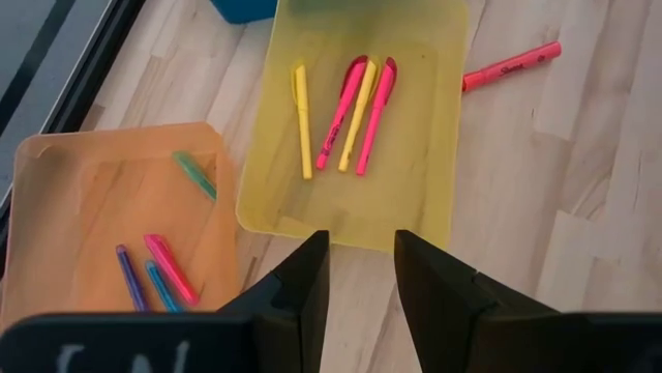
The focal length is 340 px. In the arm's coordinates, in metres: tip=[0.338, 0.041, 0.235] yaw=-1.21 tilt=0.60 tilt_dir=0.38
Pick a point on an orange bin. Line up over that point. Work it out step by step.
Orange bin: at (52, 197)
Where the gripper would land: (347, 266)
Error right in the image ≈ -0.299 m
Error up in the image ≈ 0.067 m
Image right, in the arm's axes = (cos(yaw), sin(yaw)) = (cos(-1.21), sin(-1.21)) = (0.353, -0.936)
Image up, in the arm's axes = (-sin(yaw), cos(yaw)) = (0.936, 0.353)
Move = error right × image right + error up × image up = -0.299 × (0.353, -0.936) + 0.067 × (0.936, 0.353) = (-0.043, 0.304) m
Target = tip + move = (0.338, 0.041) + (-0.043, 0.304) = (0.295, 0.345) m
Length of the move = √((-0.043)² + 0.304²) = 0.307 m
Lined up before the move (within 0.02 m)? 0.307 ≥ 0.02, so no
